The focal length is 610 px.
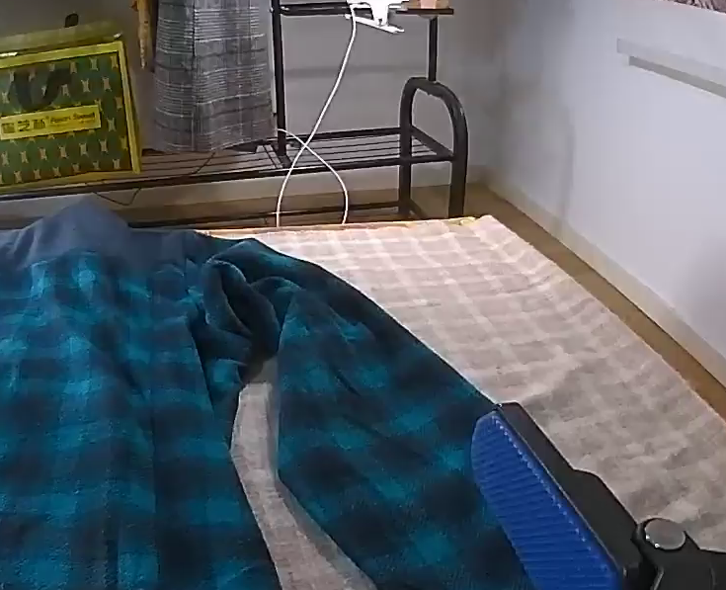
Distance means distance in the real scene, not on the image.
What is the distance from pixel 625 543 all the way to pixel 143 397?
35.7 cm

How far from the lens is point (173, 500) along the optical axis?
316 millimetres

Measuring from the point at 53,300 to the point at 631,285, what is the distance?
1140 mm

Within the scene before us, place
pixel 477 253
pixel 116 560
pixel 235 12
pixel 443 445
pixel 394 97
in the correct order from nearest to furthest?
pixel 116 560 < pixel 443 445 < pixel 477 253 < pixel 235 12 < pixel 394 97

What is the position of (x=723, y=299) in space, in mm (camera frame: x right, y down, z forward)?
(661, 31, 966)

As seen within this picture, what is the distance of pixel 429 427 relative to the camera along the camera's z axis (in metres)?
0.390

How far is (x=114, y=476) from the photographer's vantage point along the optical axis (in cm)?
32.1

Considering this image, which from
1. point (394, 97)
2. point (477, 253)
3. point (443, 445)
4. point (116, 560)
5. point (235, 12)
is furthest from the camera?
point (394, 97)

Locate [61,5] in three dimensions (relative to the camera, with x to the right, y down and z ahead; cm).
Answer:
(-60.2, -59.5, 103.7)

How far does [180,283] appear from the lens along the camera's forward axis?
1.649 ft

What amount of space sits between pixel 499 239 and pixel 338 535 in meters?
0.473

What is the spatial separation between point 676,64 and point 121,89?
3.421ft

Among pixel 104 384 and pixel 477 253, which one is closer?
pixel 104 384

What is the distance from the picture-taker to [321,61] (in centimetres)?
148.3

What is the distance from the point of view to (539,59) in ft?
4.666

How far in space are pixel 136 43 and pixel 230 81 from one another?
0.283 meters

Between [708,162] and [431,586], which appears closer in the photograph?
[431,586]

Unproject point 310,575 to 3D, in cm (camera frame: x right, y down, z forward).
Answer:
(-2.1, 15.3, 30.7)

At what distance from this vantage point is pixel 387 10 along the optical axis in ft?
3.292

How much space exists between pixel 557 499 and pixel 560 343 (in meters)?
0.444

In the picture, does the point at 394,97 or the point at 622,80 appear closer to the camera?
the point at 622,80

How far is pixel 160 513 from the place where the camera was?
307mm

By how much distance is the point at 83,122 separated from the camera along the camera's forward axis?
100.7 centimetres
